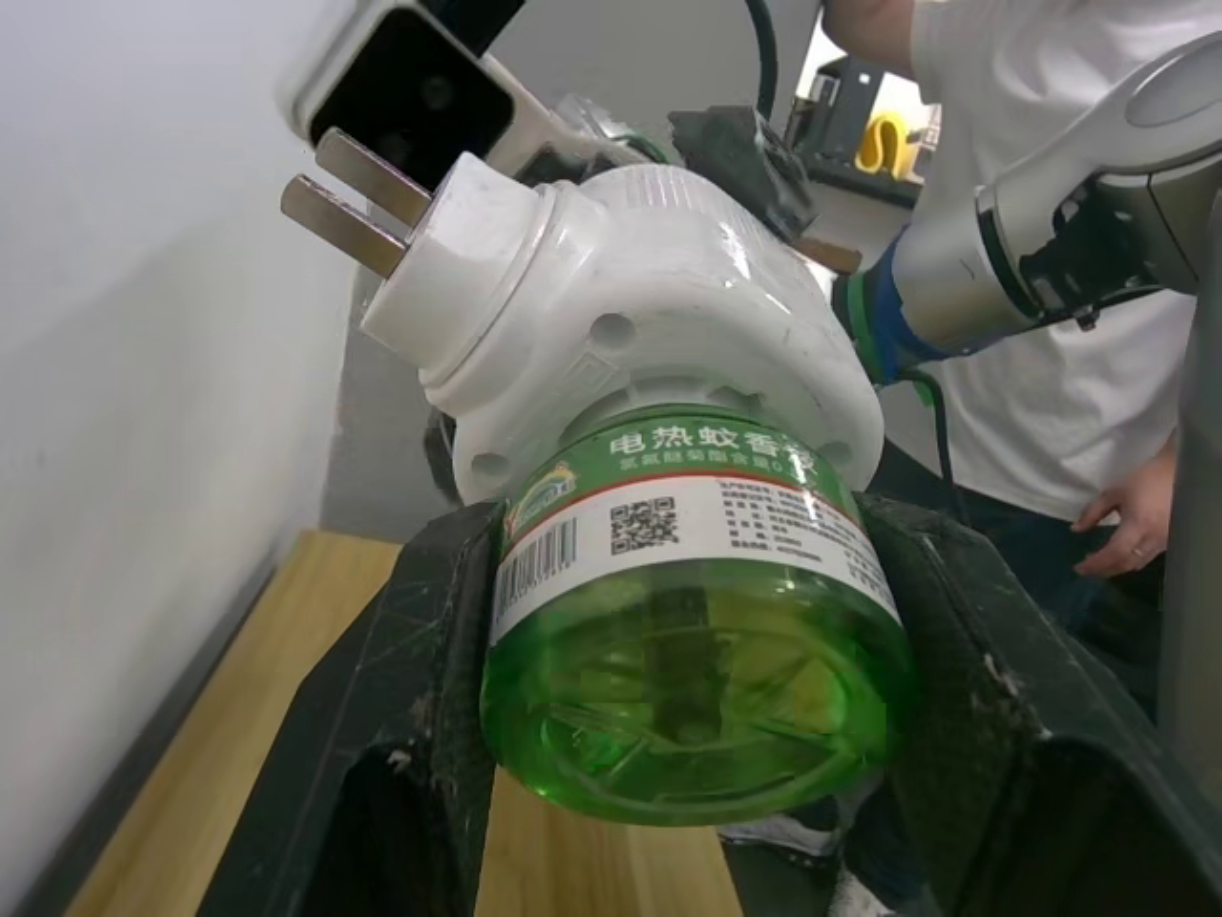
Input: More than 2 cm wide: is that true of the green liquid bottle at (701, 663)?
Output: yes
